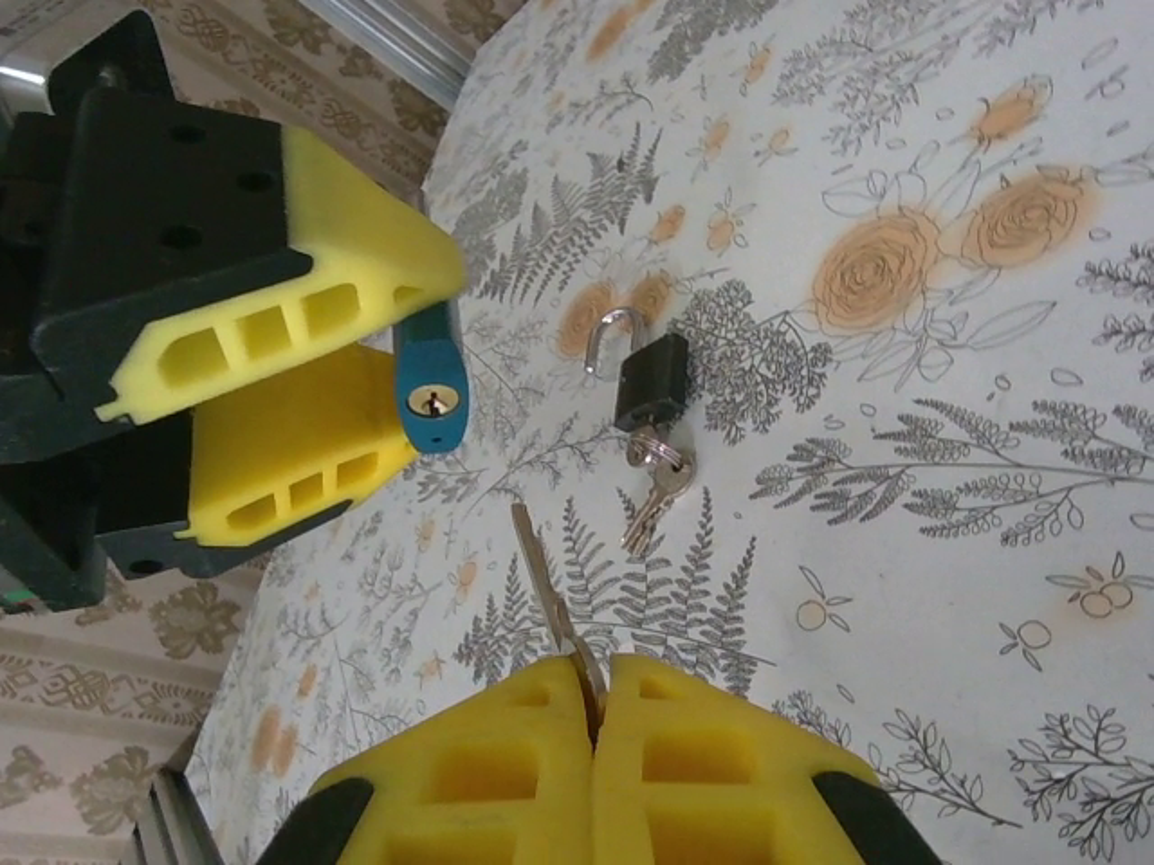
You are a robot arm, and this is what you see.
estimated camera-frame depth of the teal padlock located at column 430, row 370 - 13.8 cm
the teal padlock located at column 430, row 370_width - 1.4 cm
